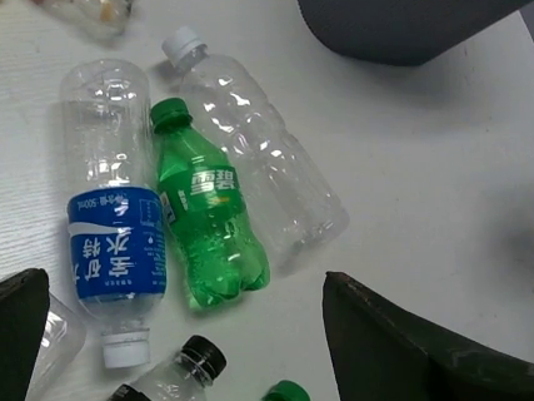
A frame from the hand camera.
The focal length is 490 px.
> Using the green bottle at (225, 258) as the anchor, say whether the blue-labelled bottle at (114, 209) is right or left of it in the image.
Left
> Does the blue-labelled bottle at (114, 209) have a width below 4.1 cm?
No
